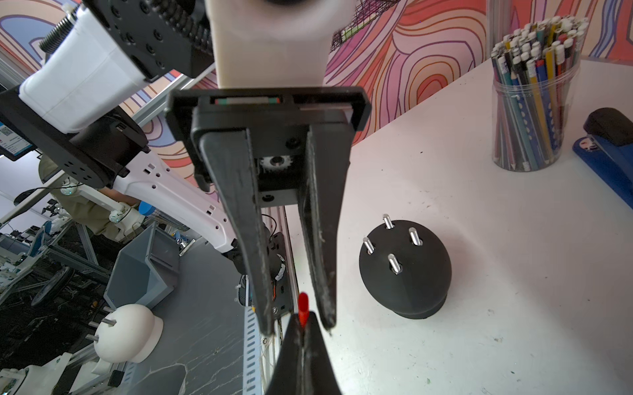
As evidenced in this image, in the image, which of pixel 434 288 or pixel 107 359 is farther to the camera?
pixel 107 359

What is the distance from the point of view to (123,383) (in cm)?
50.4

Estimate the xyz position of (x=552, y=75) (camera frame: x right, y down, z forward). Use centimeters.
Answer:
(29.5, -14.3, 29.5)

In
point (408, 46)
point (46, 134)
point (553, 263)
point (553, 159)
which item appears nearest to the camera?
point (46, 134)

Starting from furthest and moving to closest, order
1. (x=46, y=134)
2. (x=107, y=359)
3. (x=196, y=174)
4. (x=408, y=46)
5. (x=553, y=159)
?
(x=408, y=46)
(x=107, y=359)
(x=553, y=159)
(x=46, y=134)
(x=196, y=174)

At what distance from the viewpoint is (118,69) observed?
199 millimetres

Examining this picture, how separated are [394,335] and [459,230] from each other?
0.192 meters

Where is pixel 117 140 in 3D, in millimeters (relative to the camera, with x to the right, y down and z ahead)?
(-275, -73, 294)

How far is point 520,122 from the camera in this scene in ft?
1.151

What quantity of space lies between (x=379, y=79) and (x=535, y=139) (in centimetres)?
39.8

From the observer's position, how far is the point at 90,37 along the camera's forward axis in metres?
0.183

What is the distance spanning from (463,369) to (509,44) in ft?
1.304

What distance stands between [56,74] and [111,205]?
102.0 cm

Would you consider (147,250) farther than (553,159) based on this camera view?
Yes

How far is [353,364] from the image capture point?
0.330 metres

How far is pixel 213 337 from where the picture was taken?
0.472 metres

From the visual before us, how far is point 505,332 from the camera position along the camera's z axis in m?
0.282

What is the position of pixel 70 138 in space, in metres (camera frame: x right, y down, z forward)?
(-0.304, -0.069, 0.259)

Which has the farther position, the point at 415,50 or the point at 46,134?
the point at 415,50

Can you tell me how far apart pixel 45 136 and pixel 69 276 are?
2.214m

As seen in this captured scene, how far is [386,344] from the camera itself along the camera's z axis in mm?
327

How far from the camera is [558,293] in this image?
0.935 ft

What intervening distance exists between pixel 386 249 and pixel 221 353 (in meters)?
0.391
